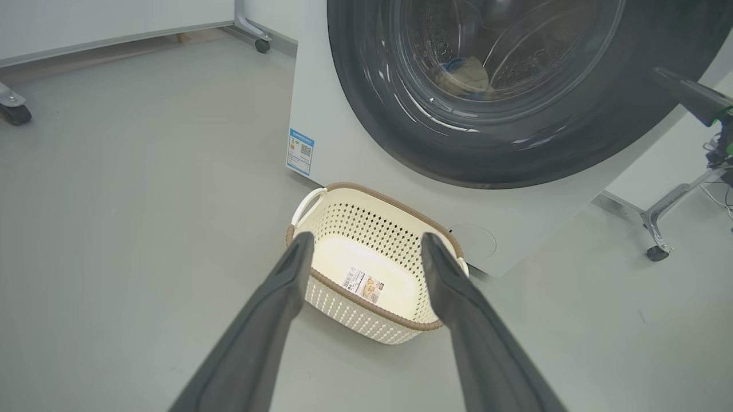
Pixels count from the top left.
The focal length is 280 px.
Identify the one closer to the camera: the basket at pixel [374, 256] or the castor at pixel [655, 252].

The basket.

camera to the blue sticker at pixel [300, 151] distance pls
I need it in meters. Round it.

0.66 meters.

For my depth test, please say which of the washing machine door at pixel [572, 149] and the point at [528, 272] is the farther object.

The point at [528, 272].

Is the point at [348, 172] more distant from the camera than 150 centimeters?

No.

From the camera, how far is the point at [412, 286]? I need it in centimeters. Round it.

59 centimeters.

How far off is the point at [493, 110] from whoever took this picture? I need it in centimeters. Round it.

46 centimeters.

